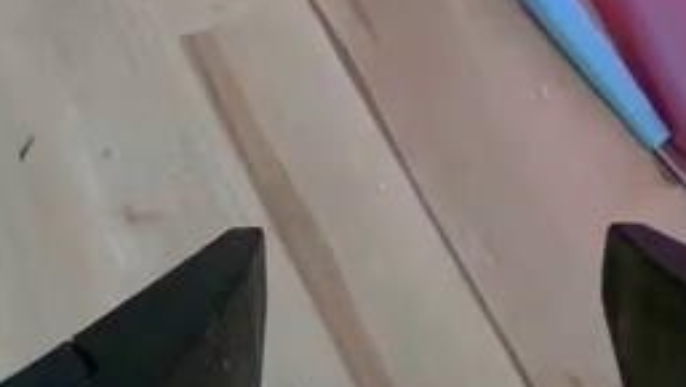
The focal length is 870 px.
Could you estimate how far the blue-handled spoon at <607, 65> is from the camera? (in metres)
Approx. 0.282 m

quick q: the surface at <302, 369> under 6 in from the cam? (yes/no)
No

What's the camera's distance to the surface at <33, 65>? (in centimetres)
Approx. 25.8 cm

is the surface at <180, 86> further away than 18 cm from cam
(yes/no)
Yes

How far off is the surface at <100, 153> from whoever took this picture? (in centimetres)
Approx. 25.3 cm

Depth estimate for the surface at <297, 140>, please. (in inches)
Approx. 10.4 in

